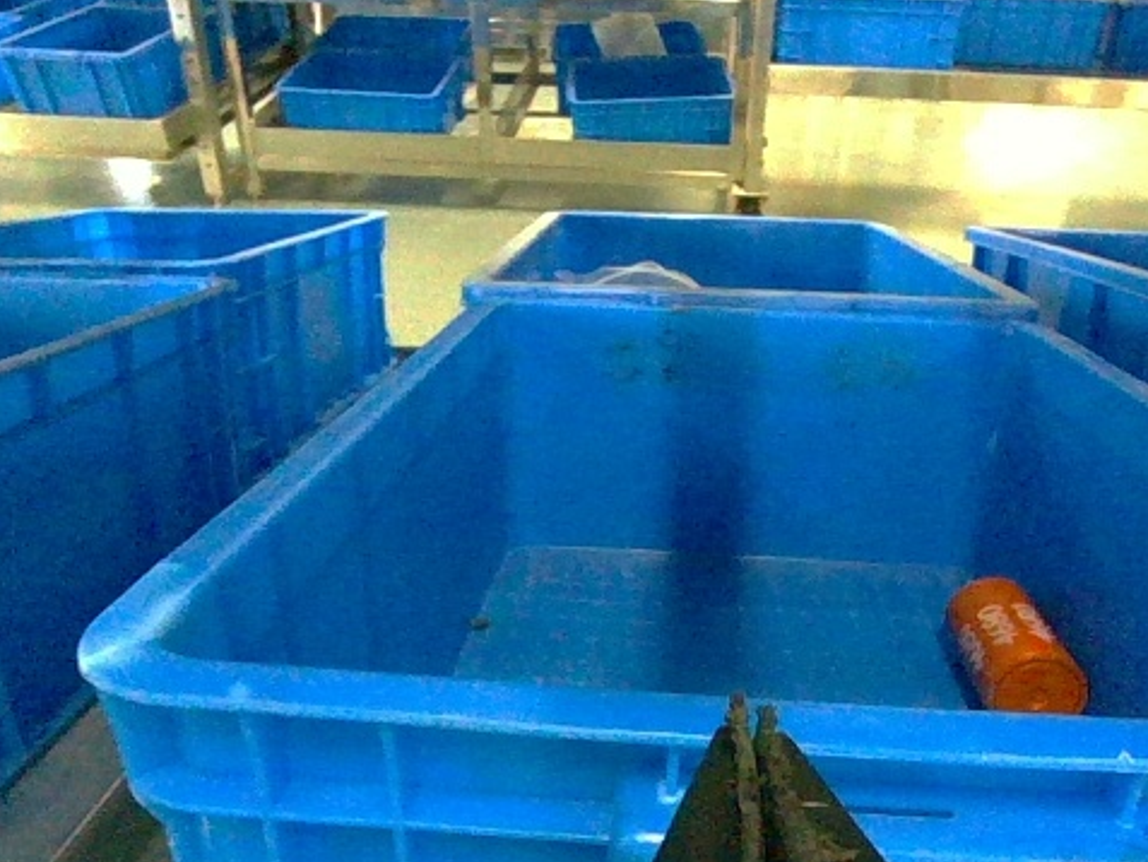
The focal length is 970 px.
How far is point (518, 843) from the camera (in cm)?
18.5
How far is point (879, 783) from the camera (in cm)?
17.3
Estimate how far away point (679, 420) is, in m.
0.579
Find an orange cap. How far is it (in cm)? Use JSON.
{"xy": [1016, 644], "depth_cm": 43.4}
